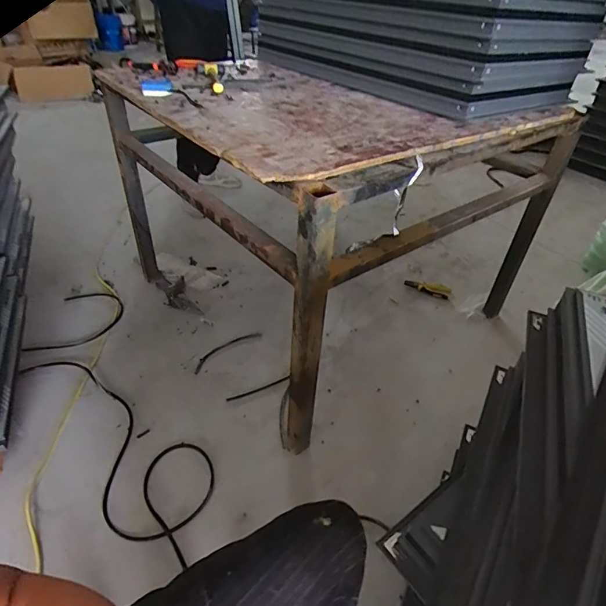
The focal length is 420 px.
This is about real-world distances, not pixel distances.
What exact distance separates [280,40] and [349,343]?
3.230 feet

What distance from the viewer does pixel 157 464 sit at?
105.1 centimetres

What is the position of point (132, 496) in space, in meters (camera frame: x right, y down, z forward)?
(-0.404, 0.457, 0.992)

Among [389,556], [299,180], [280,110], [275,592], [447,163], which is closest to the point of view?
[275,592]

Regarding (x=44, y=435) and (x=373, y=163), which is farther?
(x=44, y=435)

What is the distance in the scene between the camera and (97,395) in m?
1.19

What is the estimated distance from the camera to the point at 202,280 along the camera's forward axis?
1.61m

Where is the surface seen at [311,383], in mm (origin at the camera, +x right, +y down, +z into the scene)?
(20, 183, 954)

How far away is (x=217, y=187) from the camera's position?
7.148 ft

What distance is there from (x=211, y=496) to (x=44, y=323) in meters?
0.81

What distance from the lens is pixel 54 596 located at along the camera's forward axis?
0.992 feet

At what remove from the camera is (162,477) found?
1032 mm

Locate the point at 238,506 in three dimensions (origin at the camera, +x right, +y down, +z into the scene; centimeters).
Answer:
(-15.5, 48.7, 100.5)

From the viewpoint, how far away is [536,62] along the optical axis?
99.3 centimetres

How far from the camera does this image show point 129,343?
1355 mm

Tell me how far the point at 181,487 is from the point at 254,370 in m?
0.41

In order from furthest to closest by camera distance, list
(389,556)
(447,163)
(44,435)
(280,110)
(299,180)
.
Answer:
1. (44,435)
2. (280,110)
3. (447,163)
4. (299,180)
5. (389,556)

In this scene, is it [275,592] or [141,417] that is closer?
[275,592]

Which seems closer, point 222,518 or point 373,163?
point 373,163

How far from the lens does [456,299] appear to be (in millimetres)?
1655

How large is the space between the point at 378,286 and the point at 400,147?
0.93 meters

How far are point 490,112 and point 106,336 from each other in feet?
4.19

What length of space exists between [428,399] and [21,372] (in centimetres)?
120.5
